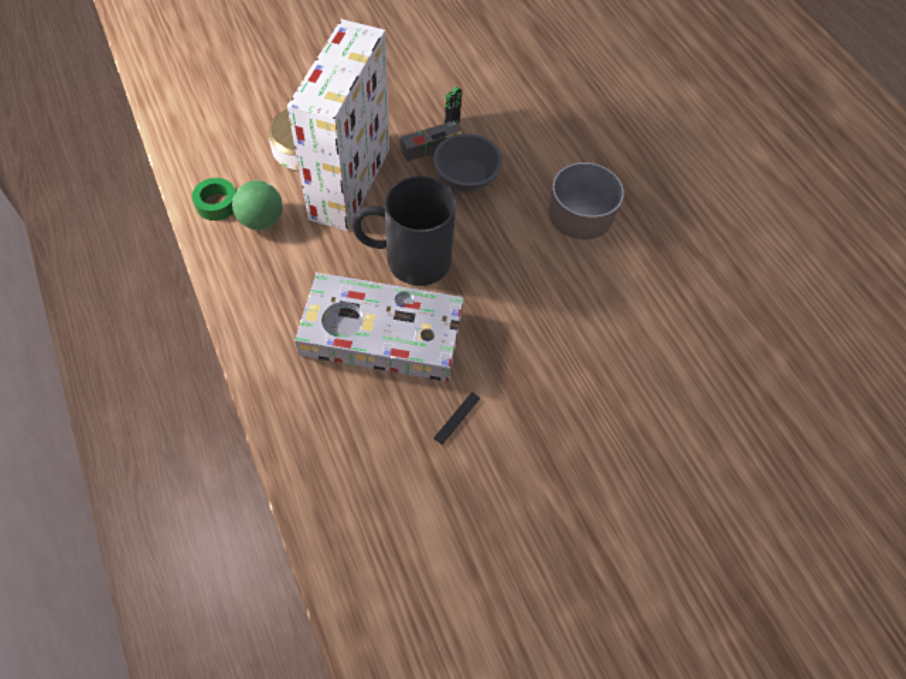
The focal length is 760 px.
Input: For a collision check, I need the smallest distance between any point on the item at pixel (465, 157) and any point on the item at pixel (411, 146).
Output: 1.2 centimeters
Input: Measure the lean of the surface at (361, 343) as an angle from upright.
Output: 89°
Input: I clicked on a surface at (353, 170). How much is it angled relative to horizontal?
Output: 90°
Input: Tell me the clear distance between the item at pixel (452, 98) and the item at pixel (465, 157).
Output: 3.9 centimeters
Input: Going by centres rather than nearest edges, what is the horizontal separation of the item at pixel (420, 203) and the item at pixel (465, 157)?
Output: 13.8 centimeters
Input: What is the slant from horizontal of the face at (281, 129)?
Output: 0°
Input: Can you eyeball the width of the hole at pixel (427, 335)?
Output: 1.5 centimeters
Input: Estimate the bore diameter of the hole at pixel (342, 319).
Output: 4.4 centimeters
